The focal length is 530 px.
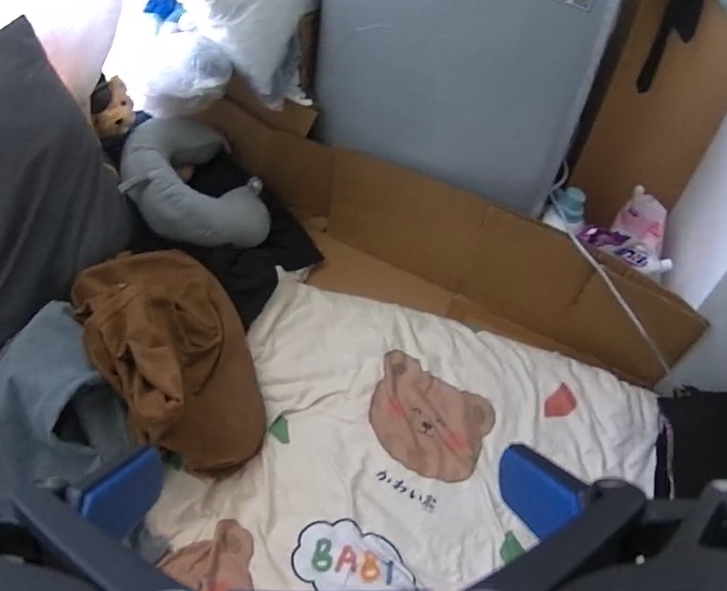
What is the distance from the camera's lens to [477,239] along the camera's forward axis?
950mm

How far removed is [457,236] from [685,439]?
0.548m

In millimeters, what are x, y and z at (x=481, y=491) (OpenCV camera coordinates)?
(175, 282, 721)

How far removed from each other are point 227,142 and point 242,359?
16.72 inches

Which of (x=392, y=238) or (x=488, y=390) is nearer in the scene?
(x=488, y=390)

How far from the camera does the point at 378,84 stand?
2.771ft

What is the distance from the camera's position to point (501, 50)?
2.386 ft

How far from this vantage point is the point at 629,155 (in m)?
0.961

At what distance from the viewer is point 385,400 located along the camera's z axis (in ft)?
2.612

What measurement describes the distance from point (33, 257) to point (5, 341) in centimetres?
12.2

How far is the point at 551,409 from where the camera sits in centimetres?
83.0

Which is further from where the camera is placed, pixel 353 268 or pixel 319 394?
pixel 353 268

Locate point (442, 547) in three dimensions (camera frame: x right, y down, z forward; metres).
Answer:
(0.112, 0.340, 0.659)

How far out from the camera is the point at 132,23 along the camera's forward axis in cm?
82.4

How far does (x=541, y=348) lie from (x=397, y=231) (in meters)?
0.358

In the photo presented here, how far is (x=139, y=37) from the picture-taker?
2.598ft

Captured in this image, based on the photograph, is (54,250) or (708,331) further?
(708,331)
